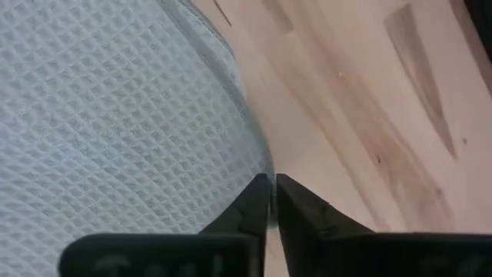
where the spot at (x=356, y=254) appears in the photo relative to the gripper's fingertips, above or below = Below.
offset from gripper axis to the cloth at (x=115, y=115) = Left by 8.1 centimeters, up by 2.1 centimeters.
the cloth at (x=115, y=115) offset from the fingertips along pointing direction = 3.3 centimeters.
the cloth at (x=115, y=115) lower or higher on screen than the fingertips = Higher.
